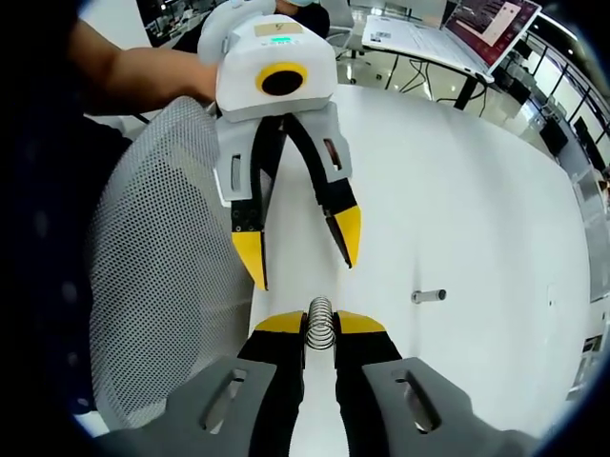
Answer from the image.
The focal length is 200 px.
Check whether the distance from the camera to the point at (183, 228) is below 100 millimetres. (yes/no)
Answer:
No.
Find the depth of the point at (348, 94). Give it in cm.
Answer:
Approximately 35.9 centimetres.
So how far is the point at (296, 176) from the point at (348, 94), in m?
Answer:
Approximately 0.243 metres.
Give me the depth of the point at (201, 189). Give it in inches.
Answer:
Approximately 7.6 inches.
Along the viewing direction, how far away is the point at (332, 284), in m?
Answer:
Approximately 0.223 metres.
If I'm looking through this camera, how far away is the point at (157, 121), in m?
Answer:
Approximately 0.126 metres.
